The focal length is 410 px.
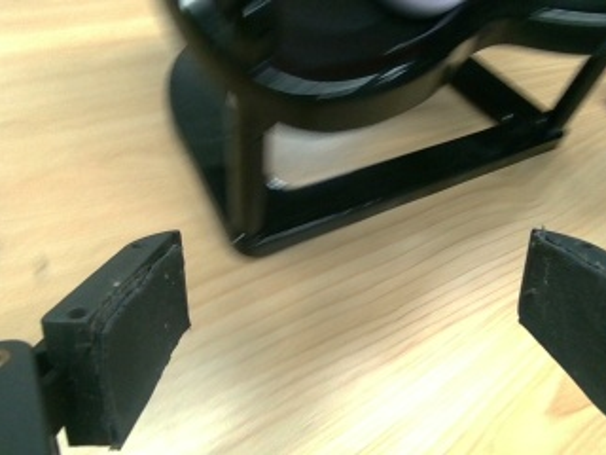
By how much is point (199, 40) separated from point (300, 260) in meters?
0.119

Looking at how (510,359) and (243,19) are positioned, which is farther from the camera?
(510,359)

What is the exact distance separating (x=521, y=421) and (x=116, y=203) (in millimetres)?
229

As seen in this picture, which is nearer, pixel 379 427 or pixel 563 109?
pixel 379 427

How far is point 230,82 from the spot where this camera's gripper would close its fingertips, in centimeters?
7.4

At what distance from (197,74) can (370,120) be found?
18.4cm

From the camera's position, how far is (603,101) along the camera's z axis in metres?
0.359

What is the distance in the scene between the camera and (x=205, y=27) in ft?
0.441

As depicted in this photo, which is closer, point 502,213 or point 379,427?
point 379,427

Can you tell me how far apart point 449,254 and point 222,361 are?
0.137 meters

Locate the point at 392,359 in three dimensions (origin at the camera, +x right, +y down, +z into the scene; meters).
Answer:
(0.042, 0.061, 0.191)

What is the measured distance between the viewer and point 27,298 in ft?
0.622

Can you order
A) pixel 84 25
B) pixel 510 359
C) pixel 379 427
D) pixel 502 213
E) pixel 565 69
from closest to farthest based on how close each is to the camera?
pixel 379 427 < pixel 510 359 < pixel 502 213 < pixel 84 25 < pixel 565 69

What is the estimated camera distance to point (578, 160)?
30.2 cm

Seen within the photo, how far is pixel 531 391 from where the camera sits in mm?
188

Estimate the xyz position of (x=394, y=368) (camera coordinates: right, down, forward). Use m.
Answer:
(0.042, 0.065, 0.189)

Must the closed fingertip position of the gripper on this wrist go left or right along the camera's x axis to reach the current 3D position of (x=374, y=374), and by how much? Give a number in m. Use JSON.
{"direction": "right", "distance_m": 0.021}

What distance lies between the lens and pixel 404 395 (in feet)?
0.595

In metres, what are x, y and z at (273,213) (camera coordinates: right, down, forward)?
(-0.016, -0.008, 0.220)

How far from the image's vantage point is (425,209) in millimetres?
252

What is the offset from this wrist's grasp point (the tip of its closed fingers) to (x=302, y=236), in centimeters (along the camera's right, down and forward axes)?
(-1.2, -0.3, 10.9)

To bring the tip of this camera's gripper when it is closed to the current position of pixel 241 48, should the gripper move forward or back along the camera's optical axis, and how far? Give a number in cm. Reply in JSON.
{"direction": "forward", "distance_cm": 2.2}

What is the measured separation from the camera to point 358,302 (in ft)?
0.682

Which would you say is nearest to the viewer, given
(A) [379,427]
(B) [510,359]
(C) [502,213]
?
(A) [379,427]

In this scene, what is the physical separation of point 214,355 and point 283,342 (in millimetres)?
31

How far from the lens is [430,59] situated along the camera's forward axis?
15.9 cm

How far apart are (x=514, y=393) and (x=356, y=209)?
0.119m
